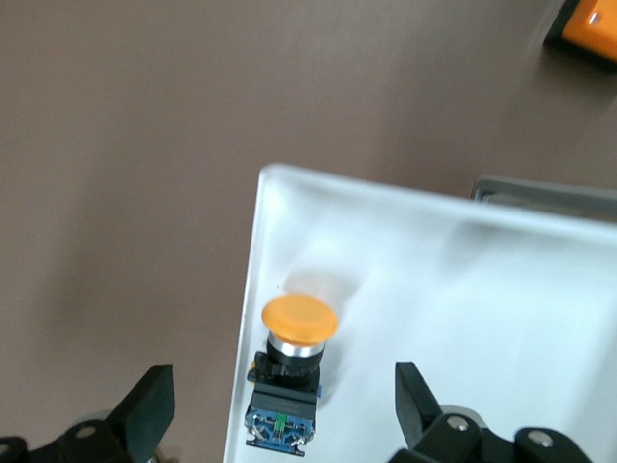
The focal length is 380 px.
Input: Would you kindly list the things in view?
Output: Push button, white tray, gripper fingers, grey-rimmed object, orange and black object, brownish surface.
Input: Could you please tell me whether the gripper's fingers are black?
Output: Yes, they are black.
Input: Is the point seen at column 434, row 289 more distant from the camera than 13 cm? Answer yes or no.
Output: yes
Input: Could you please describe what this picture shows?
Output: A robot gripper's two black fingers are seen above a brownish surface and a white tray that holds a push button with an orange-yellow cap.
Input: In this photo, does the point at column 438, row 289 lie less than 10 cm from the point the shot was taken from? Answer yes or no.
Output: no
